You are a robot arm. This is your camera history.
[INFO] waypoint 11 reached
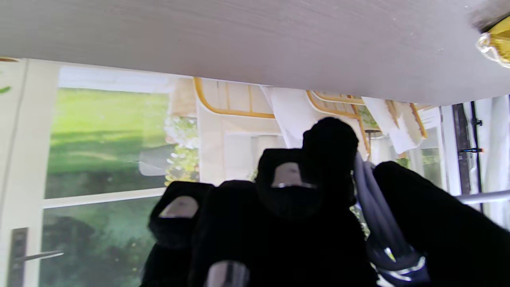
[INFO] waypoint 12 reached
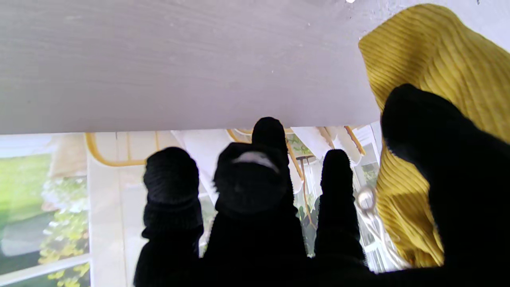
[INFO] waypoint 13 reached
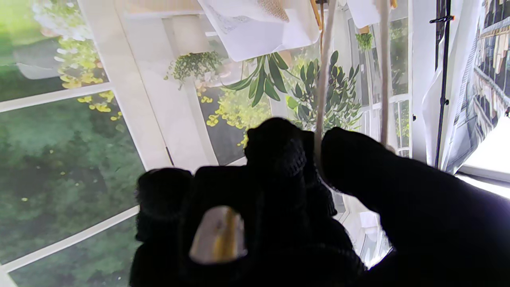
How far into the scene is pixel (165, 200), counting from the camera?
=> 7.3cm
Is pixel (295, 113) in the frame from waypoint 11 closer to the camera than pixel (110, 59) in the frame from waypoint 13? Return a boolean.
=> false
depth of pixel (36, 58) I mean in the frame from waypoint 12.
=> 19.6cm
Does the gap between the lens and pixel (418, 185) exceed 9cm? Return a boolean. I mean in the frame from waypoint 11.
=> false
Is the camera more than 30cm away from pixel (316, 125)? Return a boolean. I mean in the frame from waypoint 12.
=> true
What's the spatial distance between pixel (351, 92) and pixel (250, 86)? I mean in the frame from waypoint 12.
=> 25.0cm
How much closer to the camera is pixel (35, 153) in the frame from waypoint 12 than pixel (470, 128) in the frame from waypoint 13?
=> 85.5cm
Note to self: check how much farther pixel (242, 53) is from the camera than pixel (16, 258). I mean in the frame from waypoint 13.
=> 17.7cm
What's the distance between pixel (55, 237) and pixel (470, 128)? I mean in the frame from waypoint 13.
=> 174.3cm
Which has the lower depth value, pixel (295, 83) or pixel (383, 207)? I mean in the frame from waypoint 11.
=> pixel (383, 207)
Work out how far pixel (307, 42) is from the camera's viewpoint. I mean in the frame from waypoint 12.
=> 26.6cm
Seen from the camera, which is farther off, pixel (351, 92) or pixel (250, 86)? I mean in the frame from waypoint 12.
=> pixel (351, 92)
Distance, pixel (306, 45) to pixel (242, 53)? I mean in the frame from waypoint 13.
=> 20.5cm
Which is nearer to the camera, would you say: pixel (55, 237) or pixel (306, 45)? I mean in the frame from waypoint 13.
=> pixel (55, 237)
